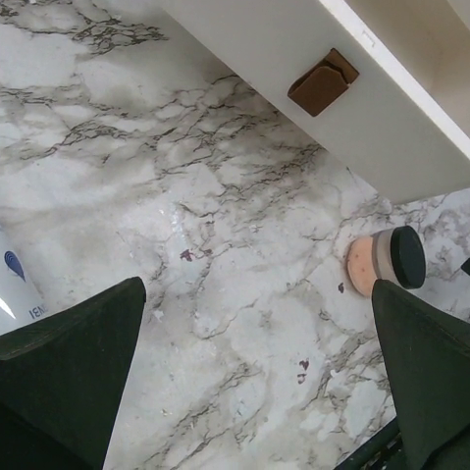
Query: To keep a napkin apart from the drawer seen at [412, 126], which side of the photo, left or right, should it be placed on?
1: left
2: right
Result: 1
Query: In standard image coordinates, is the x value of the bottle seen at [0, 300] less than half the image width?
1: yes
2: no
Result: 1
